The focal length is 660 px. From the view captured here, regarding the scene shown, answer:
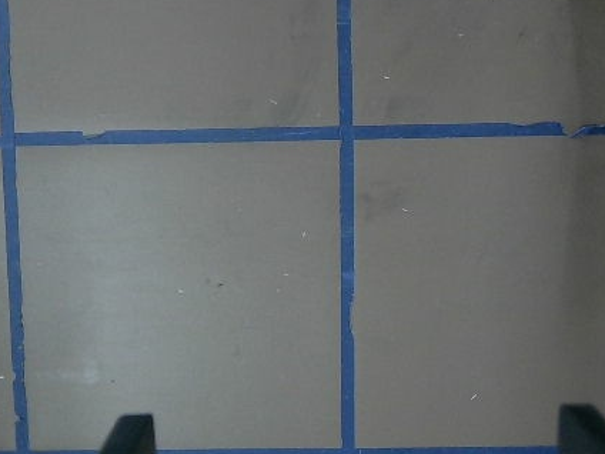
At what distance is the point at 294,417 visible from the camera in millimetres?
501

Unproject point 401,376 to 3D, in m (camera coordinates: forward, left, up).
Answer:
(0.494, -0.073, -0.109)

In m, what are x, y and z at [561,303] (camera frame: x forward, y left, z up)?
(0.483, -0.187, -0.055)

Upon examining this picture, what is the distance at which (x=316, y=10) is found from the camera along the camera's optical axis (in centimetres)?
45.5

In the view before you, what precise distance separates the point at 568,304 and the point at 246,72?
286 mm

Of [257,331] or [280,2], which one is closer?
[280,2]

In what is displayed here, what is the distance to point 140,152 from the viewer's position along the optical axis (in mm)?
473

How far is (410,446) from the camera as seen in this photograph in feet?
1.649

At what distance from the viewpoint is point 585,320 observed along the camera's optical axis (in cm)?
48.5

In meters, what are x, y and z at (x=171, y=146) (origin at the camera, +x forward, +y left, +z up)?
(0.472, 0.094, 0.058)

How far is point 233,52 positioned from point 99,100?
102mm

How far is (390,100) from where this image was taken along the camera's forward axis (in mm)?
464

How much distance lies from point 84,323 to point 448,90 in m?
0.313

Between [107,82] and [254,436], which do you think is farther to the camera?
[254,436]

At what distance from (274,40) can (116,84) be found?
11.7 cm

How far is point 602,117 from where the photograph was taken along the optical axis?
0.462 m

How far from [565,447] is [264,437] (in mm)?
385

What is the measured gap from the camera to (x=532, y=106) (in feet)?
1.516

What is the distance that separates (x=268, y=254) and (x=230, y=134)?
0.091m

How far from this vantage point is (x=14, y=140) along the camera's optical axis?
47.4cm

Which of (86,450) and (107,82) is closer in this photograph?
(107,82)
